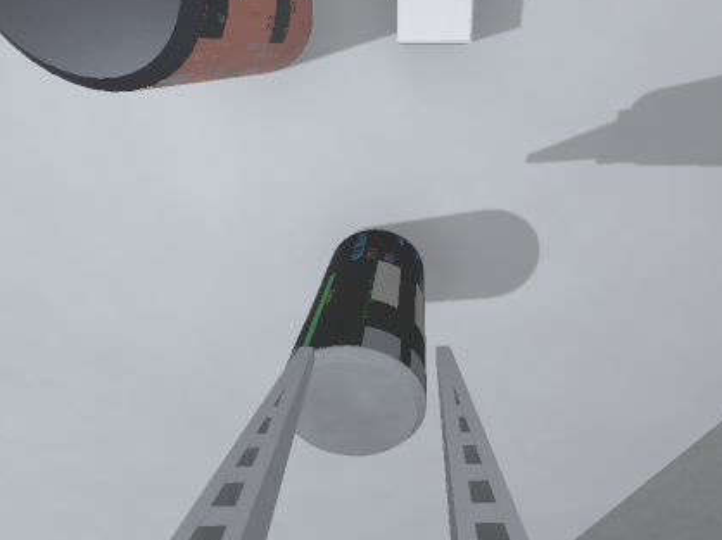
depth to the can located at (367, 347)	160 mm
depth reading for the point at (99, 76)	114 mm
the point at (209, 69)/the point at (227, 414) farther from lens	the point at (227, 414)
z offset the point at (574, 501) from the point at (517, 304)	111 mm
